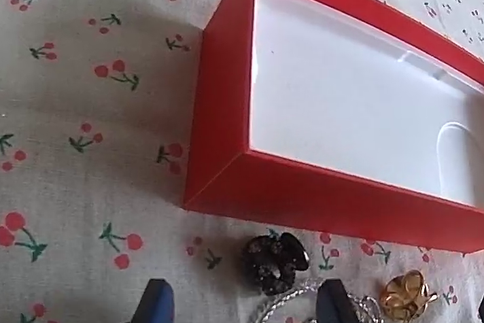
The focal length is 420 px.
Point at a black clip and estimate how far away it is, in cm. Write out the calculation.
Location: (274, 261)
Endpoints: (252, 285), (293, 236)
Size in pixels = sqrt((293 - 252)^2 + (285 - 236)^2) = 64 px
Actual size: about 2.4 cm
Depth = focal length * actual size / size in pixels = 420 * 2.4 / 64 = 15.8 cm
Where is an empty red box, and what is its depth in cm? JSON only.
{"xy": [348, 194], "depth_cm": 13.7}
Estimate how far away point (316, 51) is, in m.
0.164
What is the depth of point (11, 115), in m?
0.134
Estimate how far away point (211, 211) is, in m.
0.157
